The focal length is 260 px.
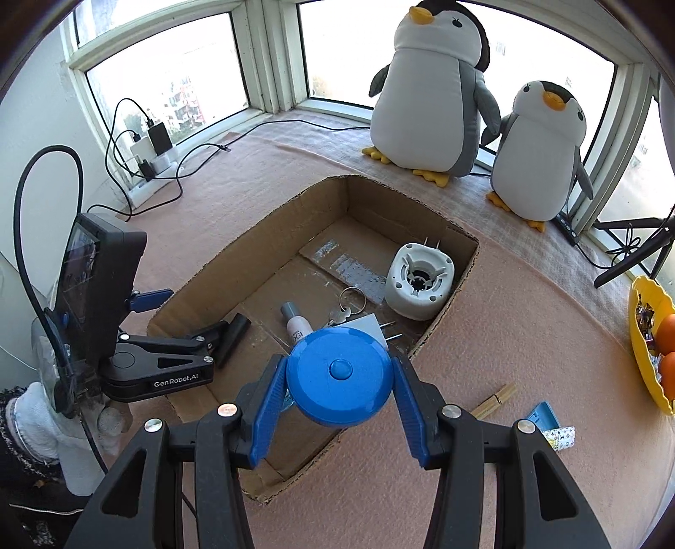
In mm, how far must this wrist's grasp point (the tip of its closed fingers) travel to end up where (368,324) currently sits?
82

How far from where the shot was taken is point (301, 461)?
0.172 meters

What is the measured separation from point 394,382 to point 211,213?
13.87 inches

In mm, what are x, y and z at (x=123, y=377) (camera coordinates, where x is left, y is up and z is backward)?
(127, -49, -109)

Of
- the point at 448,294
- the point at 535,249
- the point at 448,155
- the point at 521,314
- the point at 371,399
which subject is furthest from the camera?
the point at 448,155

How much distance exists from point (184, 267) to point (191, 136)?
421mm

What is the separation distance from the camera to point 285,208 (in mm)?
239

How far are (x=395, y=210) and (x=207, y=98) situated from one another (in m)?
0.566

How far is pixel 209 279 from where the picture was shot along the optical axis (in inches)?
8.33

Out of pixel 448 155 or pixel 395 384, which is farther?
pixel 448 155

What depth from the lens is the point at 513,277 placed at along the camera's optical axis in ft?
0.837

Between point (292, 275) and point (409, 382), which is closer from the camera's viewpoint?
point (409, 382)

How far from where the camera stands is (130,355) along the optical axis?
0.128m

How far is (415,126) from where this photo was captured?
303 millimetres

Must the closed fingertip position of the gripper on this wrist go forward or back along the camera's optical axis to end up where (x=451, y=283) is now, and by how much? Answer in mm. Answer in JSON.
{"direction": "forward", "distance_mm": 60}

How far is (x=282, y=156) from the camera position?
40.8cm

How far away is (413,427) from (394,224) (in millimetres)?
225

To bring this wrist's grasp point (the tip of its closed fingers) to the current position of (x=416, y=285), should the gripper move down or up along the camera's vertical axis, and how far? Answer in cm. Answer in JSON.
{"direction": "up", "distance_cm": 4.4}

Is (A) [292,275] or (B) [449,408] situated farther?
(A) [292,275]

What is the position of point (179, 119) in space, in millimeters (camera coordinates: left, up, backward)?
(367, 404, -419)

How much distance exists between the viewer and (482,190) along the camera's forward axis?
0.344 meters

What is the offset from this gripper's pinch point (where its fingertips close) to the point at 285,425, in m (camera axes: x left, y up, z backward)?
(0.044, -0.069, -0.059)

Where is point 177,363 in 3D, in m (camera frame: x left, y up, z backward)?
(0.112, -0.048, -0.152)

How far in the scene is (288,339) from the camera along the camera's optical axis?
0.229 meters

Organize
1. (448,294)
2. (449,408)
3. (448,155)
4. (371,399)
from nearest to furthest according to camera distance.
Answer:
(449,408)
(371,399)
(448,294)
(448,155)

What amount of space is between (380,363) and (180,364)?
13.6 cm

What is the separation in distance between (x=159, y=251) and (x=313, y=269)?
240mm
